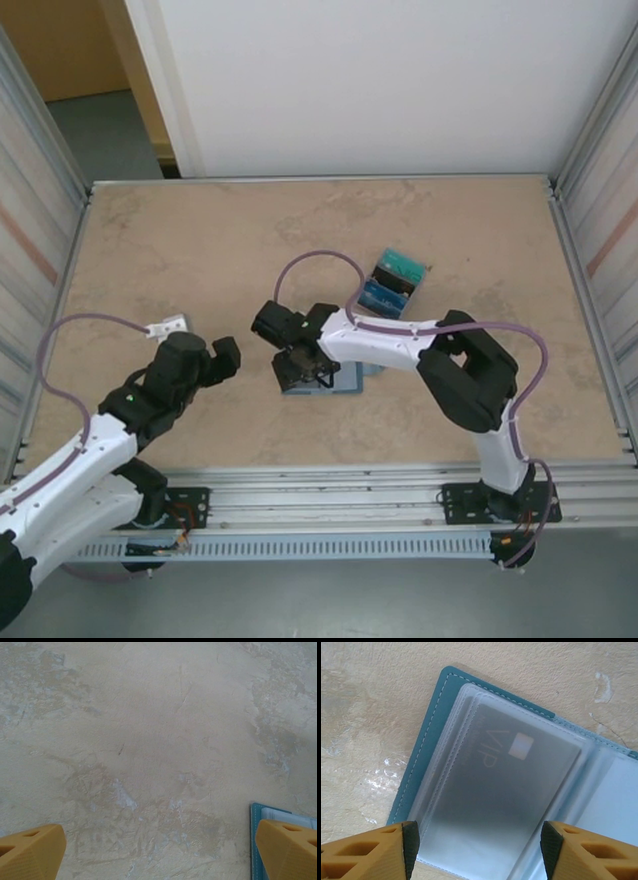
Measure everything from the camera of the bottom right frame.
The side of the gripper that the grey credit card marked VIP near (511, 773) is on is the right.
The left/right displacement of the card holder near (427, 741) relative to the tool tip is 0.03m to the left.
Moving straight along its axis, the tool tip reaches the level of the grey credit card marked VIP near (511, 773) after 0.02m.
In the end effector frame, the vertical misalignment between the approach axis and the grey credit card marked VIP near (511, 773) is 0.02m up.
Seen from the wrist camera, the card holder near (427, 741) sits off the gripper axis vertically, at 0.04m up.
